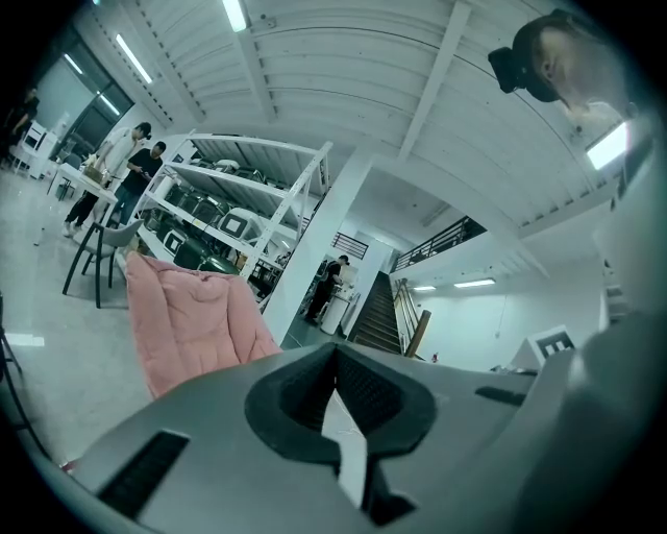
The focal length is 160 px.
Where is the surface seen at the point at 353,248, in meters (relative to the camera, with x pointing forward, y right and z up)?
(7.428, 1.004, 0.885)

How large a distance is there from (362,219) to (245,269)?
7.20m

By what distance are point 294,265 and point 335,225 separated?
0.54 m

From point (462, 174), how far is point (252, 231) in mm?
2423

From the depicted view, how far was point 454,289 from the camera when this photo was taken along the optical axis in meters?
4.23

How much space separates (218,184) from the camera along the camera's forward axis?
126.8 cm

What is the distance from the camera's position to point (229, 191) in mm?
1339

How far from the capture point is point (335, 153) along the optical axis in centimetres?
190.5

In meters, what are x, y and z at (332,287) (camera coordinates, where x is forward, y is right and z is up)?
(3.295, 0.004, -0.425)

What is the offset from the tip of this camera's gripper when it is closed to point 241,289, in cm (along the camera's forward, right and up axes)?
(62.2, -47.4, -6.0)

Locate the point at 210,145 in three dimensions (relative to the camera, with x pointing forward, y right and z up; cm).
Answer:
(129.9, -145.8, 144.9)

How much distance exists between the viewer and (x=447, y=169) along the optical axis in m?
1.53

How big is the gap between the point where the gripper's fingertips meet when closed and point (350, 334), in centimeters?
338.6

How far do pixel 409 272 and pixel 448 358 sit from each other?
3212mm

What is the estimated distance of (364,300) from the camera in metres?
3.32

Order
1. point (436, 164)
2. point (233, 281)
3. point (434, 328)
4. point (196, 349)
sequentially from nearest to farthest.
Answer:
point (196, 349), point (233, 281), point (436, 164), point (434, 328)

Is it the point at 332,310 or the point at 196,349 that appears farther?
the point at 332,310

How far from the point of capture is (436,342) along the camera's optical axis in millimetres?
3789

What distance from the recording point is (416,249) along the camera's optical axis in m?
5.94

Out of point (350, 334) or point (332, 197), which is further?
point (350, 334)

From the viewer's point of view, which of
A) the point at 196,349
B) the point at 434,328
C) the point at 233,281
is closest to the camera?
the point at 196,349

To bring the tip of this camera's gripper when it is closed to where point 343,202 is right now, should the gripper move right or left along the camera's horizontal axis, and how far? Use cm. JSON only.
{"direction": "right", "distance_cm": 9.8}

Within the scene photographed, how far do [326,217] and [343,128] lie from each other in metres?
1.40

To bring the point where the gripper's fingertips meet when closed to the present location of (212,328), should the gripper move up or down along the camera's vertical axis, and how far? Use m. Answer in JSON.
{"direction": "down", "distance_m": 0.185}

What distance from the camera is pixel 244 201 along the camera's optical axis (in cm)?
148.6

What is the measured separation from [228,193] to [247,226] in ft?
2.60

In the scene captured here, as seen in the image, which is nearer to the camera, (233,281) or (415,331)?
(233,281)
